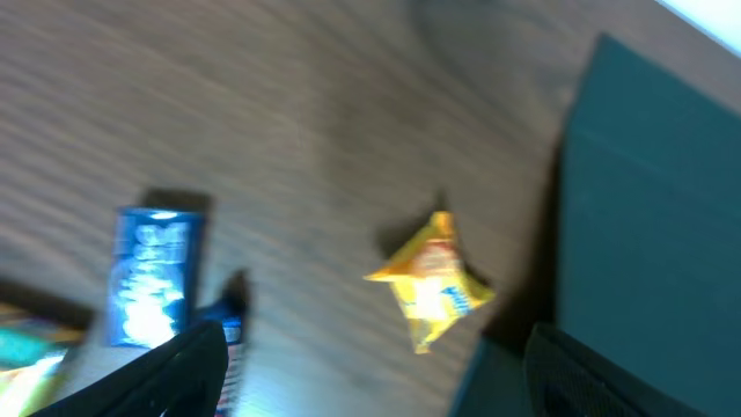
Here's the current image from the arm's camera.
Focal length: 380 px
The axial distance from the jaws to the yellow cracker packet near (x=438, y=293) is 10.6 cm.
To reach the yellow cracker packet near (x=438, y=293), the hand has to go right.
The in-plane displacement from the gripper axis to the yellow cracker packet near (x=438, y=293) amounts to 3.9 cm right and 7.0 cm down.
